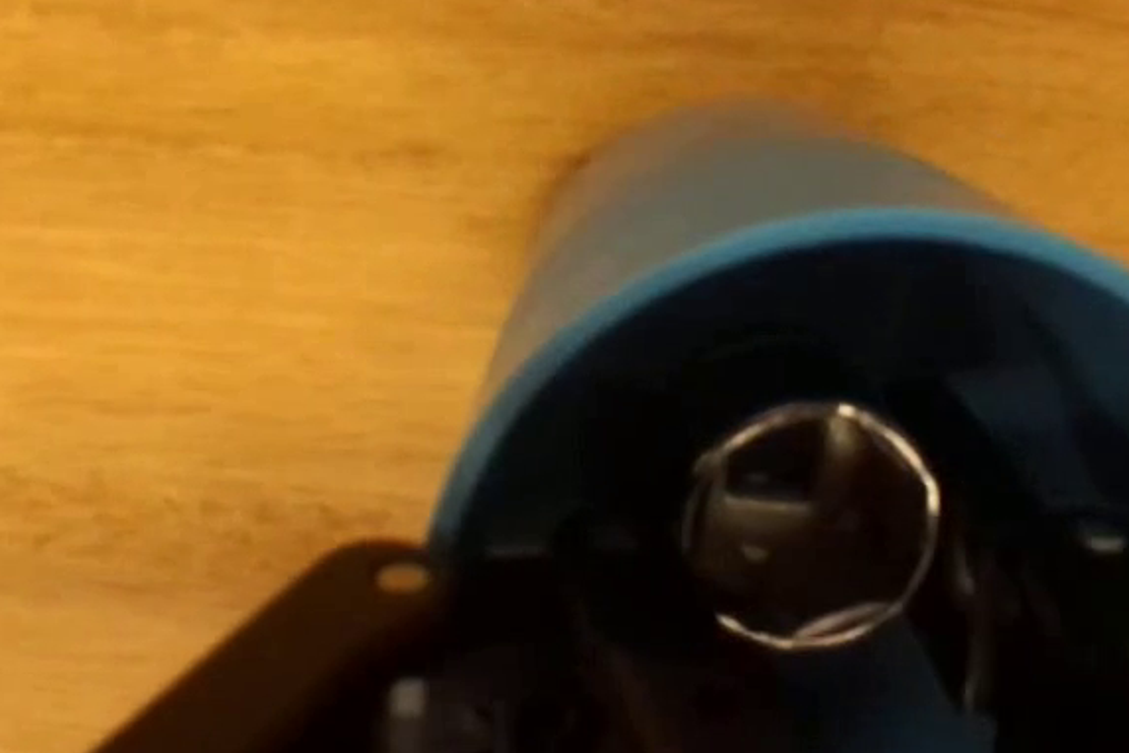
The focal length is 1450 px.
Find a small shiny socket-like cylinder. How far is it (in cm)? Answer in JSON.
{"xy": [816, 501], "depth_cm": 15.3}
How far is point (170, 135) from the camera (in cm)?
20.0
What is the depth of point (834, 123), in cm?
19.6
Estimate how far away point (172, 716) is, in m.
0.101
